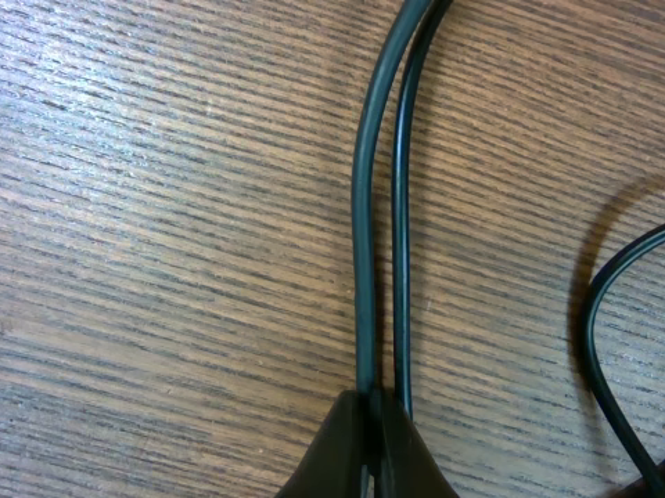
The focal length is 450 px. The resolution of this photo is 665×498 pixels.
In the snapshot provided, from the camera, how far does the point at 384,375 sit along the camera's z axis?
0.324 ft

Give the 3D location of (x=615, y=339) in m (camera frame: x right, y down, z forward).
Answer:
(0.065, 0.021, 0.097)

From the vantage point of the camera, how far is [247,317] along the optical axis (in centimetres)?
9.8

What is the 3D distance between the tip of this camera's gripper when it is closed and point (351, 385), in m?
0.007

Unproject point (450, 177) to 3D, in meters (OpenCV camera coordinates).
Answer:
(0.026, -0.015, 0.095)

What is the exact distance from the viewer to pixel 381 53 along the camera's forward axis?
0.089 metres

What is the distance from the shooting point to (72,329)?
0.099m

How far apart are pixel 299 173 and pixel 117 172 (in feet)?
0.124

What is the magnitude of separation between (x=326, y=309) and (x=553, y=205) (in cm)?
5.5

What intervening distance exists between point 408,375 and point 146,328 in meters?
0.057

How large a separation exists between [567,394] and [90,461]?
0.349 ft

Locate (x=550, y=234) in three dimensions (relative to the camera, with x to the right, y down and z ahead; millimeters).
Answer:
(49, -3, 96)

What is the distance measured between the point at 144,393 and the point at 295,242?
46 mm

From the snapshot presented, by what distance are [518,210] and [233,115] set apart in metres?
0.064

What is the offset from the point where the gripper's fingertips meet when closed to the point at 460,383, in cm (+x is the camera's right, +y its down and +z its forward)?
(2.1, -0.4, 0.4)

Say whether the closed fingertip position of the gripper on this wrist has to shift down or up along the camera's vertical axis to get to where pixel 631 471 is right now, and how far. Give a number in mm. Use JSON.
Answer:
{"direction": "down", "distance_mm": 18}

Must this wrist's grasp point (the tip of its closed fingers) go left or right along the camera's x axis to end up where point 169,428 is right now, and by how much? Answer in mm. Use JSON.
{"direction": "left", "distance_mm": 43}

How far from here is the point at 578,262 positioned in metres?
0.096

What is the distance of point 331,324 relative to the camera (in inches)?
3.86

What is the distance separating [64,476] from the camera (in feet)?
0.332

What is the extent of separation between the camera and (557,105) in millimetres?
94

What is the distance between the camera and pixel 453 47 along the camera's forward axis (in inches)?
3.68
